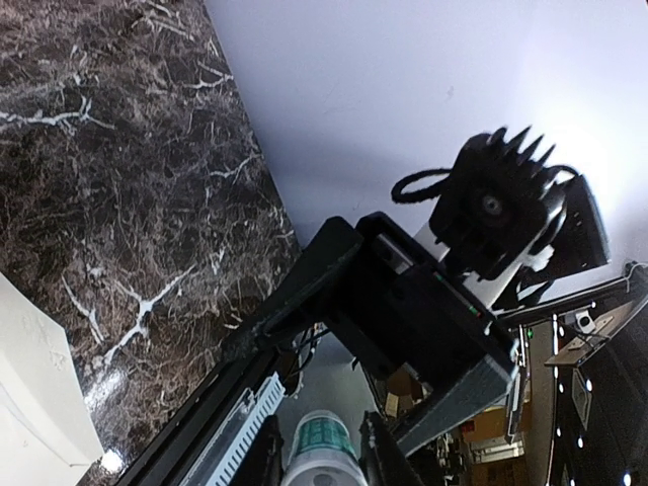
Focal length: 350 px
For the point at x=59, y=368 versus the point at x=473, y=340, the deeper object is the point at x=59, y=368.
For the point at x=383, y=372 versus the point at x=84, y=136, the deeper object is the point at x=84, y=136.
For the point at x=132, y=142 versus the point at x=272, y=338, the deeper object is the point at x=132, y=142.
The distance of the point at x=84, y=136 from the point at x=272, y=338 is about 31 cm.
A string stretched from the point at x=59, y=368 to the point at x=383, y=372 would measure 23 cm.
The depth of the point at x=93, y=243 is 29 cm.
